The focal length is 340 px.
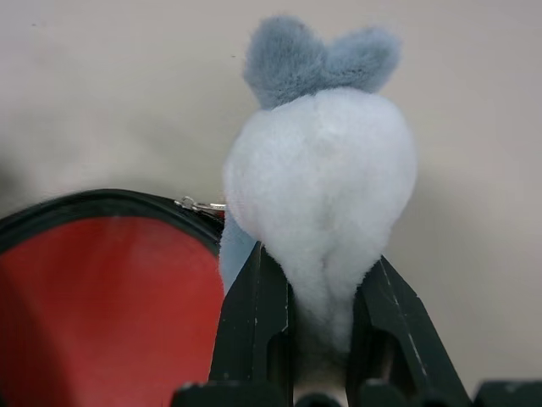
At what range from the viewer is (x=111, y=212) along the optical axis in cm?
16.8

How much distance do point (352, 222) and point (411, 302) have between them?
18 mm

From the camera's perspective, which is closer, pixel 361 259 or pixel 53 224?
pixel 361 259

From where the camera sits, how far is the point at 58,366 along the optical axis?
0.15 m

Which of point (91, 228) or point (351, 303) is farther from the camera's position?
point (91, 228)

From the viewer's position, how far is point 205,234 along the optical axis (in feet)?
0.52

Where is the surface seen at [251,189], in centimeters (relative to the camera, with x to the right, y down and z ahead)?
(-0.3, -0.3, 6.5)

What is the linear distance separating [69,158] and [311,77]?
0.18m

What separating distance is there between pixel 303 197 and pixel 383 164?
17 millimetres

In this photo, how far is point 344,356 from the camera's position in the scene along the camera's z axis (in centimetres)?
6.6

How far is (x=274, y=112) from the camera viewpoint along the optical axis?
7.2 centimetres

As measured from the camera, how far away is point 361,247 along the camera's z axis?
6.2 cm

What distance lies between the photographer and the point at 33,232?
166 millimetres

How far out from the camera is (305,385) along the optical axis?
2.63 inches

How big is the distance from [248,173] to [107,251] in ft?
0.42

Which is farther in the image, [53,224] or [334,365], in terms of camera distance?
[53,224]

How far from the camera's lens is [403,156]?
0.07 meters

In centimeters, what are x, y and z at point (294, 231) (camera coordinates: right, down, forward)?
(0.5, 0.5, 6.2)

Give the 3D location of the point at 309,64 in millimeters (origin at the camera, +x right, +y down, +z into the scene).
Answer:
(9, -29, 70)
